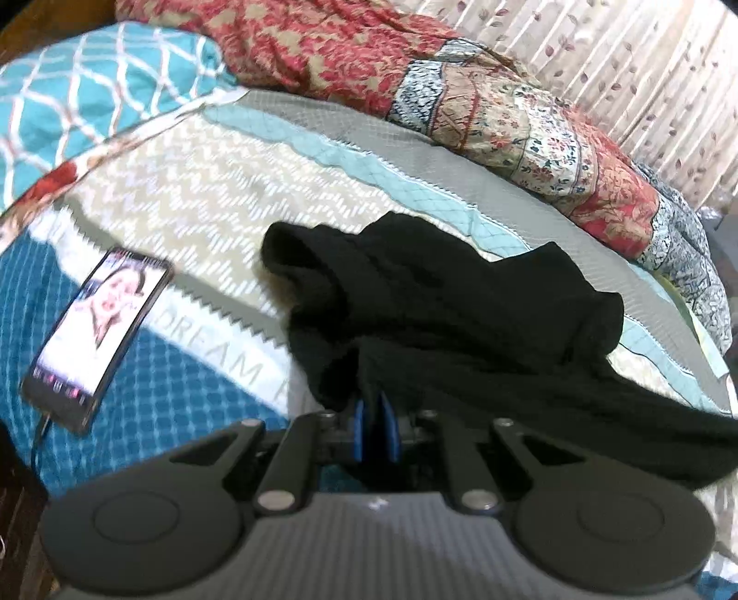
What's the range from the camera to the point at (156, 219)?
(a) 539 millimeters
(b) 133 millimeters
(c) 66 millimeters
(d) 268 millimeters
(d)
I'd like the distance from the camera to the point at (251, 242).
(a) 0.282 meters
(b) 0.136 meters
(a)
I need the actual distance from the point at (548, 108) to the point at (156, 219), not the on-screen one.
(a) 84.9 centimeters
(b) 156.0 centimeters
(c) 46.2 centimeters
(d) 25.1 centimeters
(a)
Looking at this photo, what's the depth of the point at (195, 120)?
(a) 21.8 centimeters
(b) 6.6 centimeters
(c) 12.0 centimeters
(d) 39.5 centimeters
(d)
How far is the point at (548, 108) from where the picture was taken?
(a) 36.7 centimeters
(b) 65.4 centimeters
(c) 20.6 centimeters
(b)
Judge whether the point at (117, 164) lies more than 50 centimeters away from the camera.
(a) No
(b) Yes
(a)
